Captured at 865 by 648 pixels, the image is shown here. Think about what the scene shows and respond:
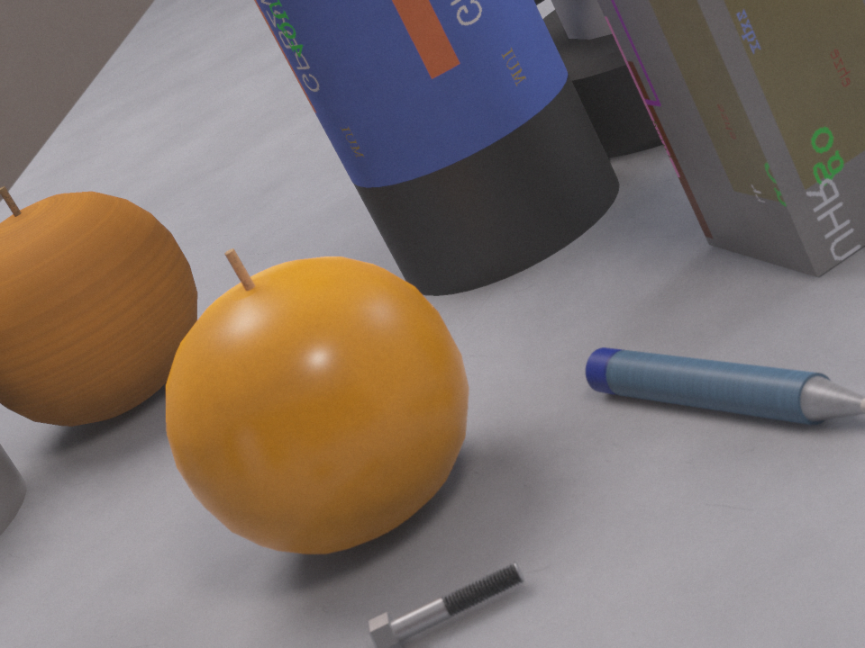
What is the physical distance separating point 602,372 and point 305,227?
27.1cm

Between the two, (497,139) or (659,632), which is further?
(497,139)

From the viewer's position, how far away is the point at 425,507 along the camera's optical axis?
0.406 m

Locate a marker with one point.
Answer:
(722, 386)

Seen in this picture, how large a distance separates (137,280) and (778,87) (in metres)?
0.225

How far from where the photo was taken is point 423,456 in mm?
380

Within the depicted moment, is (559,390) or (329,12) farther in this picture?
(329,12)

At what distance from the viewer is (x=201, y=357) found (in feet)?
1.248

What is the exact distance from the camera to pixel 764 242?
16.87 inches

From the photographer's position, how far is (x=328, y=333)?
1.219 ft

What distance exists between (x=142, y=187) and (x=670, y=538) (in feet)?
1.810

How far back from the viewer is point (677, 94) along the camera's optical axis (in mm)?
424

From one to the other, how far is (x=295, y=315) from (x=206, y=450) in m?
0.036

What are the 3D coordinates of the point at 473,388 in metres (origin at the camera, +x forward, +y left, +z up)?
(0.453, -0.011, -0.017)

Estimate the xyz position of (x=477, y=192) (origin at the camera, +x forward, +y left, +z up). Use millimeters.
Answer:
(500, -13, 39)

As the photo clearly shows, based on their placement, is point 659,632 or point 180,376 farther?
point 180,376

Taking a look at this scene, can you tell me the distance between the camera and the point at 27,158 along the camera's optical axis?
419.7cm

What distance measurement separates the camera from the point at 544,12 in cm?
77.6
